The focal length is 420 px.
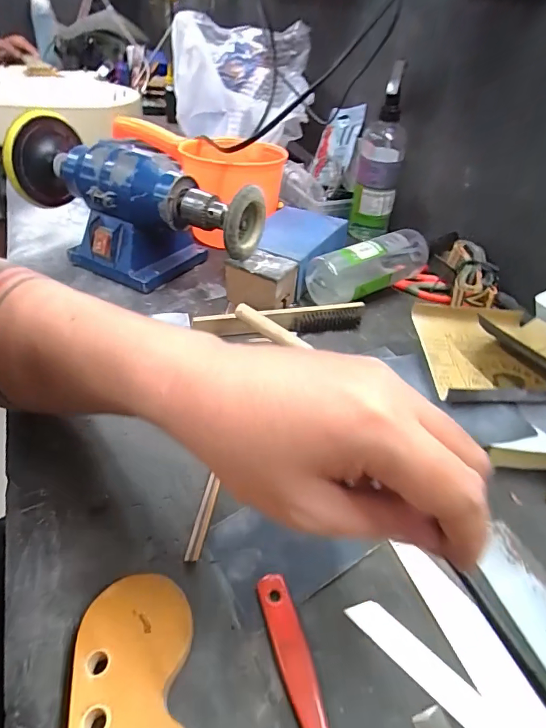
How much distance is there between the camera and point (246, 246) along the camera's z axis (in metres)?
0.483

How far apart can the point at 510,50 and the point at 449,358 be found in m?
0.380

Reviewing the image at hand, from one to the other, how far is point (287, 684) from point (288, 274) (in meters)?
0.376

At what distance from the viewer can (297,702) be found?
0.721ft

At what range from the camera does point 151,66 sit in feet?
5.137

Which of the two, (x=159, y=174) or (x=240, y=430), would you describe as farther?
(x=159, y=174)

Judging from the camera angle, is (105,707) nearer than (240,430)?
No

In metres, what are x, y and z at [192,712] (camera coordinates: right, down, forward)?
(-0.040, 0.176, 0.212)

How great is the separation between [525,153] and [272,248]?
1.019 feet

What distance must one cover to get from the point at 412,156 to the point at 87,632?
26.35 inches

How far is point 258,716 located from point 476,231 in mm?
572

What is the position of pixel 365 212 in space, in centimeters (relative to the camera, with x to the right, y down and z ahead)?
(14.7, -24.0, 66.3)

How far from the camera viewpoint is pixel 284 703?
0.720 feet

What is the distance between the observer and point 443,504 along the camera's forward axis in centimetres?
16.2

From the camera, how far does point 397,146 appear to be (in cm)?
63.7

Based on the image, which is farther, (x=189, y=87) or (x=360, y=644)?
(x=189, y=87)

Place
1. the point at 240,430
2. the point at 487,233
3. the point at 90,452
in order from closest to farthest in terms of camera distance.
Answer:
the point at 240,430 → the point at 90,452 → the point at 487,233

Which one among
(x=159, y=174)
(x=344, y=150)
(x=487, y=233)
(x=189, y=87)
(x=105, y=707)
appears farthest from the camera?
(x=189, y=87)

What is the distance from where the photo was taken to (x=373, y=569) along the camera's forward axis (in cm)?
27.5

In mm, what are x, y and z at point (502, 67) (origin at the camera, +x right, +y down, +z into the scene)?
(271, -351, 497)

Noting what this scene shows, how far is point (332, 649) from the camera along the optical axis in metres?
0.240

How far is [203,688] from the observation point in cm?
22.1

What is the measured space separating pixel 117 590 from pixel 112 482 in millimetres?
90
